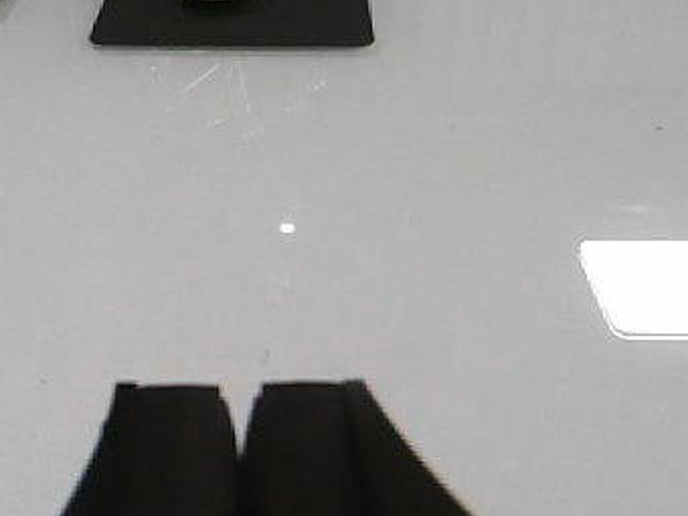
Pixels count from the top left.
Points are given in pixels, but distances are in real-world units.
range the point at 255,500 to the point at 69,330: 27.7 cm.
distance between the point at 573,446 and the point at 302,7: 35.4 cm.
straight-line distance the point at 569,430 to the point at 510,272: 8.2 cm.
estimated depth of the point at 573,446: 33.4 cm.
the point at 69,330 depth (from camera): 36.0 cm.
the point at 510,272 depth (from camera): 40.4 cm.
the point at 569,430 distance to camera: 33.9 cm.
